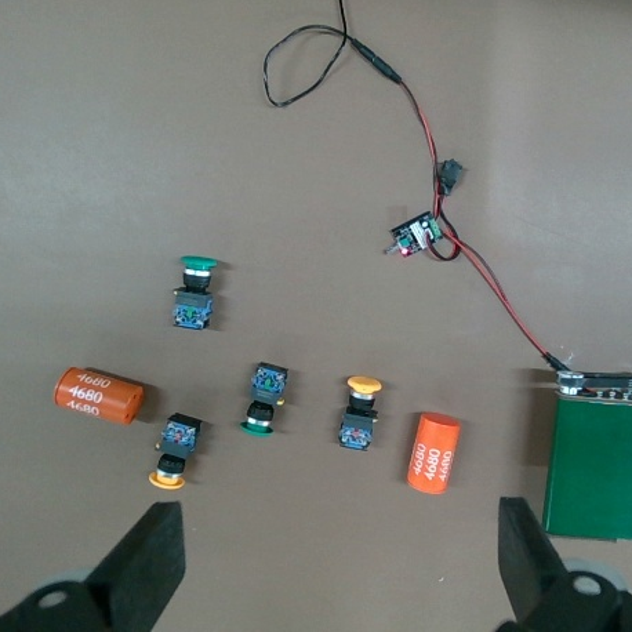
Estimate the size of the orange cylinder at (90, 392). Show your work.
Physical size: about 8.8 cm
Edges: (58, 383), (138, 407)
Size in the image = sqrt((138 - 58)^2 + (407 - 383)^2) = 84 px
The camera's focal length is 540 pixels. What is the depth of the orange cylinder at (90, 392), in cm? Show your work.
Distance = focal length * physical size / size in the image = 540 * 8.8 / 84 = 56.6 cm
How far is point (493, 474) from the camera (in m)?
0.642
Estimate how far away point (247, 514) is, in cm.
64.1
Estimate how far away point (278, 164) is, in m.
0.601
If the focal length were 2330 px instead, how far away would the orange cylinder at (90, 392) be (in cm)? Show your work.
Distance = focal length * physical size / size in the image = 2330 * 8.8 / 84 = 244.1 cm
